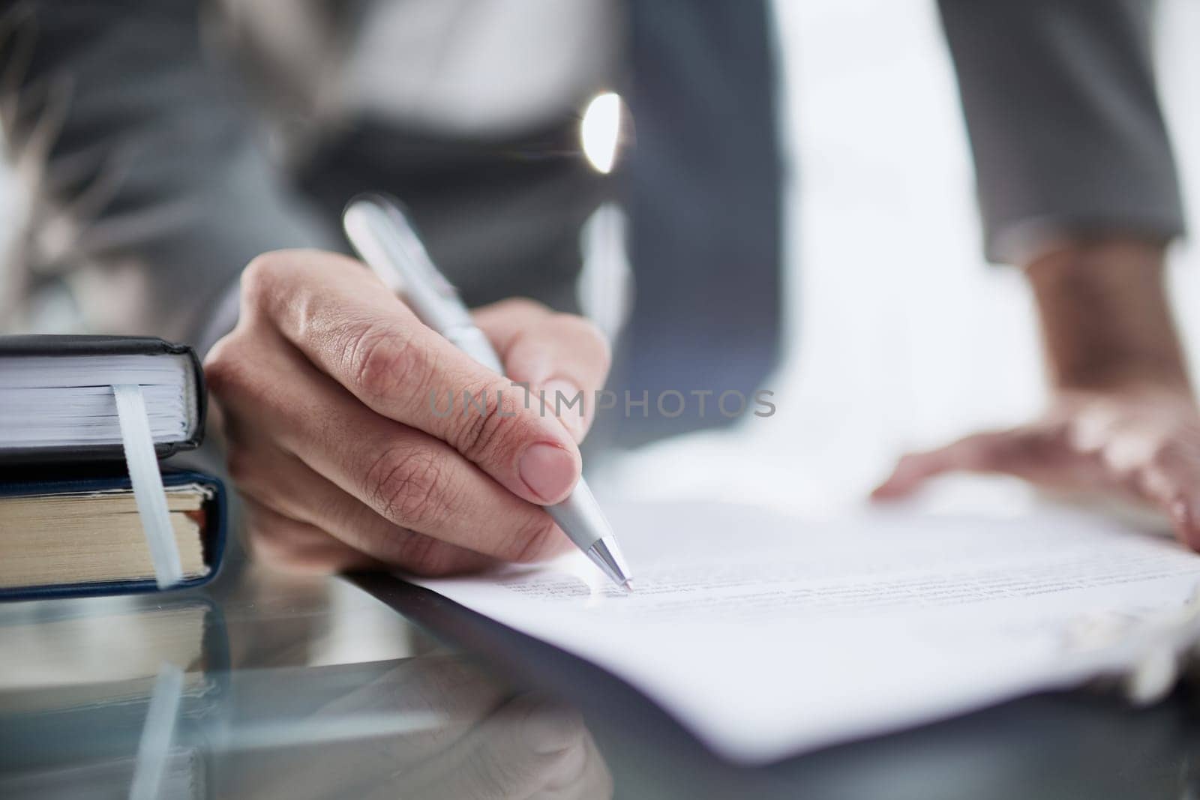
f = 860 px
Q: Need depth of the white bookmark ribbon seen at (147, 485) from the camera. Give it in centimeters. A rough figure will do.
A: approx. 20 centimetres
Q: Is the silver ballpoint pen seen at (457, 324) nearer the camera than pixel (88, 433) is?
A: no
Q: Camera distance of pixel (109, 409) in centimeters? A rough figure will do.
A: approx. 20 centimetres
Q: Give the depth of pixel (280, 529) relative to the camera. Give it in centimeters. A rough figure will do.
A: approx. 25 centimetres
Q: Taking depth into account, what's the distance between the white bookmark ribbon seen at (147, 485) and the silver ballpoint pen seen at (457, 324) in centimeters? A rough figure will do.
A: approx. 9 centimetres
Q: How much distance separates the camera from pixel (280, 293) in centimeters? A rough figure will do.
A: approx. 23 centimetres
